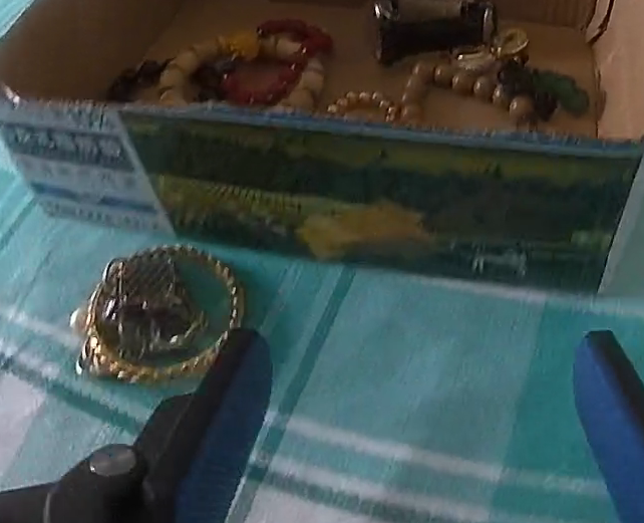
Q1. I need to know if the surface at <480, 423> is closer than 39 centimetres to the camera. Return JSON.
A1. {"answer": true}

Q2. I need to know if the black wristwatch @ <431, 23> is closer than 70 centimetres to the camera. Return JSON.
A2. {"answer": true}

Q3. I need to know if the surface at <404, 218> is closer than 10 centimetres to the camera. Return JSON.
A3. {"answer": false}

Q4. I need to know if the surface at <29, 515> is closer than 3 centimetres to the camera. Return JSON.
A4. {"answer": false}

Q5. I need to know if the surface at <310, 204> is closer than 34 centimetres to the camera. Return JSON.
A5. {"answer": true}

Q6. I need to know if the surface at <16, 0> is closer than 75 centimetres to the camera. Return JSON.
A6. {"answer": true}

